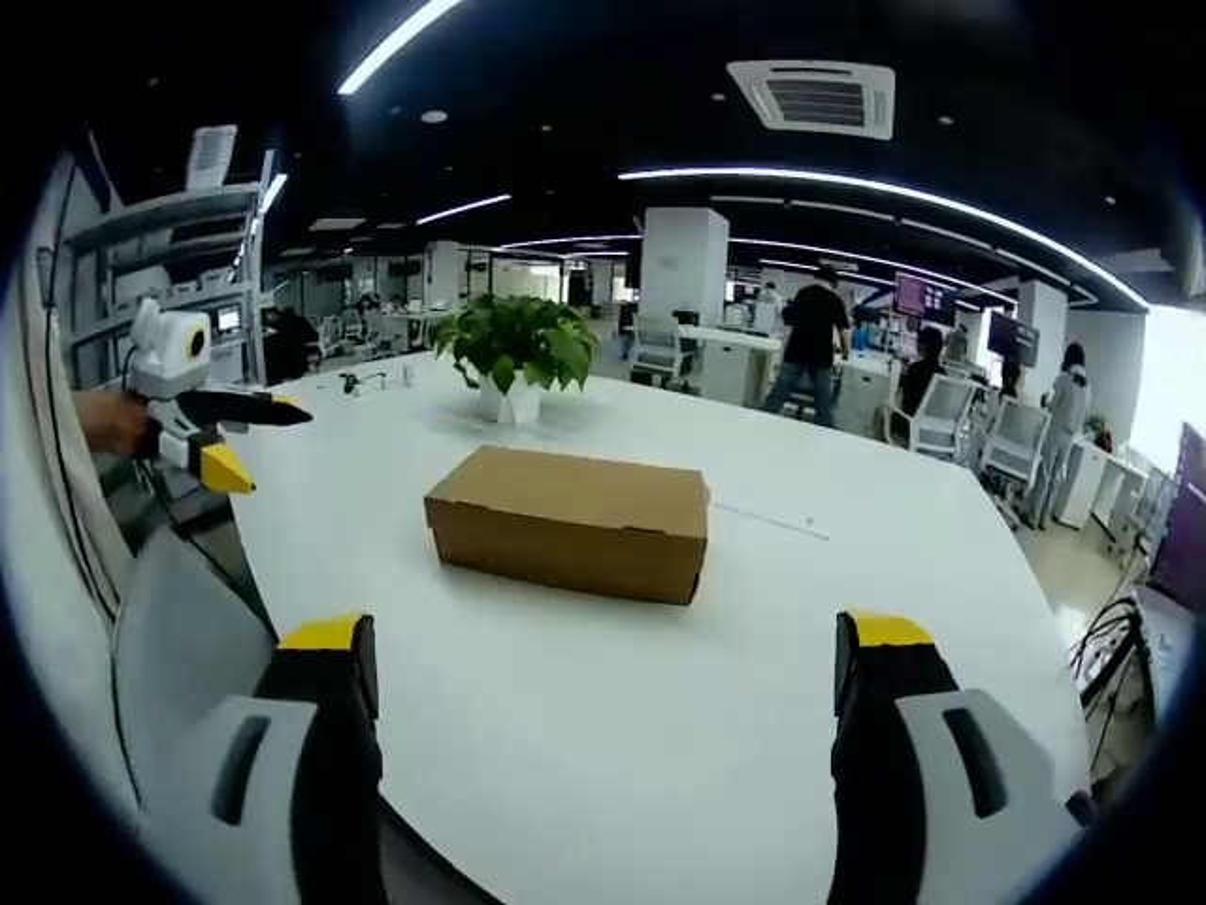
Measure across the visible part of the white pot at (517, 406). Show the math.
True size ≈ 14.5 cm
Opposite edges: (479, 399), (539, 399)
Size in the image = 539 - 479 = 60 px
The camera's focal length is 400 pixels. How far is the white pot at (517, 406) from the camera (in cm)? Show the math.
Depth = focal length · true size / size in the image = 400 · 14.5 / 60 = 96.7 cm
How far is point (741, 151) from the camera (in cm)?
296.5
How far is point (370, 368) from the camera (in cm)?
148.9
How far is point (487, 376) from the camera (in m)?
0.829
